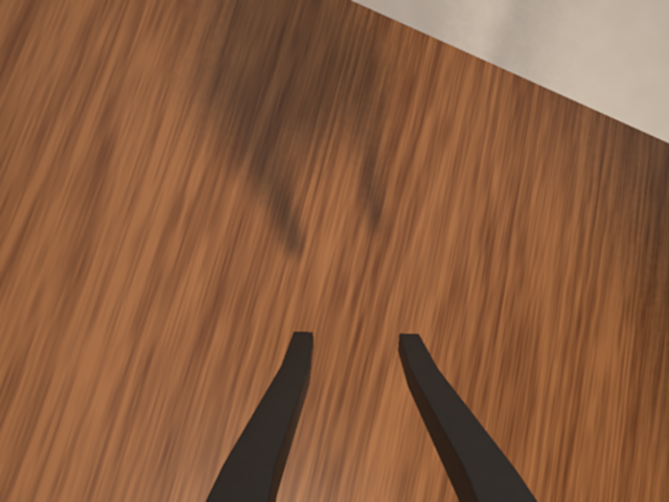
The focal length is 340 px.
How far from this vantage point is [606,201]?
24.3 cm

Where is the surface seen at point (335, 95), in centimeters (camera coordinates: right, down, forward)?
(0.0, -9.1, 20.0)

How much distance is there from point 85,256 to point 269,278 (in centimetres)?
8.8

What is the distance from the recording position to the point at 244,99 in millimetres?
187

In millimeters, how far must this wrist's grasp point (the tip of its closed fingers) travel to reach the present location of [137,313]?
107

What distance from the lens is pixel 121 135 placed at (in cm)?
17.1

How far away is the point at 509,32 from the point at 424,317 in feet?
4.11

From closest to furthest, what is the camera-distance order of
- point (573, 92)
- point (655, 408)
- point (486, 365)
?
1. point (486, 365)
2. point (655, 408)
3. point (573, 92)

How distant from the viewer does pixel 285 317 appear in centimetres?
18.3

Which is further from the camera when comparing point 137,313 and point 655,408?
point 655,408

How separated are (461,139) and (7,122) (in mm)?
243

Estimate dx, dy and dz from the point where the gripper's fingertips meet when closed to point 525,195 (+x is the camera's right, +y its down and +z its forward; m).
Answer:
(0.118, -0.078, 0.075)

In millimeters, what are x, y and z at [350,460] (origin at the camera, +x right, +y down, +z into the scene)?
(9, 114, 185)

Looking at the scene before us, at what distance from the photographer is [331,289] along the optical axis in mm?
191

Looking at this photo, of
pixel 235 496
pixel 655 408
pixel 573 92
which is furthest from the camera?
pixel 573 92

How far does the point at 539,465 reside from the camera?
213mm

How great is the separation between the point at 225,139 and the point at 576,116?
0.793ft

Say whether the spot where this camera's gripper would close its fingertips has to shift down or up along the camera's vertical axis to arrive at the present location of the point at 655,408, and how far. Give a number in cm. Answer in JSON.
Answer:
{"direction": "down", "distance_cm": 7.0}

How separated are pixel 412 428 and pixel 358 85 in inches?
8.02

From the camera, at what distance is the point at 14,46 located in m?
0.16

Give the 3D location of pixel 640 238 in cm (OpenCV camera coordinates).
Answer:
(22.3, -0.9, 24.8)

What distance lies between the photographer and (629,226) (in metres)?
0.25

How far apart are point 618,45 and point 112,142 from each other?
1.65 meters

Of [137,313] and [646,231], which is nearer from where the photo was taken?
[137,313]

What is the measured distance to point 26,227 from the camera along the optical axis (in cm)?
15.8

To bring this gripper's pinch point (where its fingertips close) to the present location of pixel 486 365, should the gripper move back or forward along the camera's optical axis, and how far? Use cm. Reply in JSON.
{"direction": "forward", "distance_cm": 5.8}
